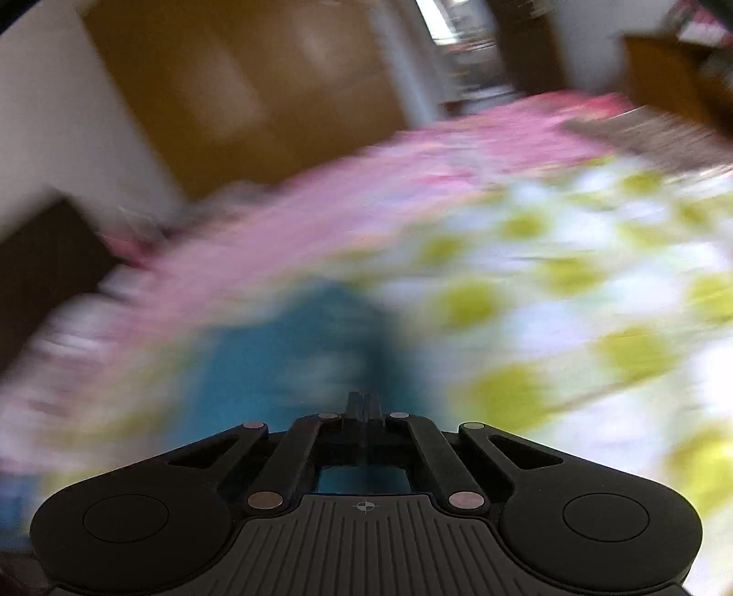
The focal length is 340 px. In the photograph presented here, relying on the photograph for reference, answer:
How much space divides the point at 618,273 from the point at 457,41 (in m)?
5.097

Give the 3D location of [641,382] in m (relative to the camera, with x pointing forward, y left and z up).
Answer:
(0.174, -0.190, -0.055)

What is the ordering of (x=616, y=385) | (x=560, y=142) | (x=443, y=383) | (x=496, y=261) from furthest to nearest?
(x=560, y=142), (x=496, y=261), (x=443, y=383), (x=616, y=385)

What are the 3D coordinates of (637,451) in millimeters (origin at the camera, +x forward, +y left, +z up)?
(143, -165, -90)

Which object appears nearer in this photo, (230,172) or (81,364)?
(81,364)

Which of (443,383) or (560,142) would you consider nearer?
(443,383)

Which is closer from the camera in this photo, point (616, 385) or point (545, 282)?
point (616, 385)

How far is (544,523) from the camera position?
0.046 m

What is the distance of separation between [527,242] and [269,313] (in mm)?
325

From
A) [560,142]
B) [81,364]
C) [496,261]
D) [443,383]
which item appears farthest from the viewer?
[81,364]

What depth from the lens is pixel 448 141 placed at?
31.11 inches

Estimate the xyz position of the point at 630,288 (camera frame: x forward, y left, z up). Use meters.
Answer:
(0.236, -0.232, 0.012)

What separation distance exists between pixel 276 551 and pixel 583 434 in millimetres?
204

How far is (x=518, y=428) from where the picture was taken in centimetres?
19.6

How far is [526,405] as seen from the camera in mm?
206

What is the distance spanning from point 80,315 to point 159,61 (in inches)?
72.95

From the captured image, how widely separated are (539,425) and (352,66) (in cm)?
214.6

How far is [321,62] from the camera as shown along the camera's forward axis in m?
1.701

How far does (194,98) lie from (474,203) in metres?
2.144

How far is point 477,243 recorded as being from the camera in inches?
14.78

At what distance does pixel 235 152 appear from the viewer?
1.991m

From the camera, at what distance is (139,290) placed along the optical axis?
934 mm

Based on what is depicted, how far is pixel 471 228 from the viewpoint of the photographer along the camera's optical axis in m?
0.408
